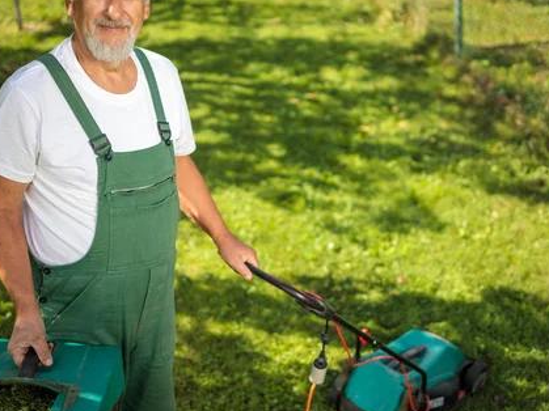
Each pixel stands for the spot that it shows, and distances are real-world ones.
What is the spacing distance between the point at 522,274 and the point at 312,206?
1.68 metres

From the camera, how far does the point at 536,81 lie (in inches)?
258

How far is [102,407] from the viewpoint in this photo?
232 centimetres

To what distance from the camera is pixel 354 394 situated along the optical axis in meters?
3.86

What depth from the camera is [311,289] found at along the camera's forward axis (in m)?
5.00

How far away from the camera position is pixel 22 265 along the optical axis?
8.25 feet

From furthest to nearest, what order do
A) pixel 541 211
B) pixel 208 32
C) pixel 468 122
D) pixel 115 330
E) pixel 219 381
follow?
pixel 208 32
pixel 468 122
pixel 541 211
pixel 219 381
pixel 115 330

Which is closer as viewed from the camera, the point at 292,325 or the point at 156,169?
the point at 156,169

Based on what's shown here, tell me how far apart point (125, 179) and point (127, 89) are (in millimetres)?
315

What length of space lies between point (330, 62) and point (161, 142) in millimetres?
6385

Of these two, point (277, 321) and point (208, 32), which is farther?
point (208, 32)

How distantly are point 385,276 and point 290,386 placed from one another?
1.17 metres

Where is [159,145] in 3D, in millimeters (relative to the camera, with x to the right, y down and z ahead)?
(-398, -206, 2669)

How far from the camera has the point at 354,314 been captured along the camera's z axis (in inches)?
186

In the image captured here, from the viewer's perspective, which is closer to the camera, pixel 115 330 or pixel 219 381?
pixel 115 330

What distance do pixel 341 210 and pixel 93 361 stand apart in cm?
356

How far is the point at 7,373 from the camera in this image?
236cm

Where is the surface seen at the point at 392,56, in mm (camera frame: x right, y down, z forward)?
(1358, -1713, 8755)

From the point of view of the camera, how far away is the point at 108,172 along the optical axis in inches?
99.9

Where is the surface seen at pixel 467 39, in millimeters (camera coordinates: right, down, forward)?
(2069, -1781, 8125)

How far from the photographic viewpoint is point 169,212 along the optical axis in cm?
276

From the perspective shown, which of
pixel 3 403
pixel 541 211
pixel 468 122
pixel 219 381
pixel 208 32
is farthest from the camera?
pixel 208 32

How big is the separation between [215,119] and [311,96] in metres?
1.12
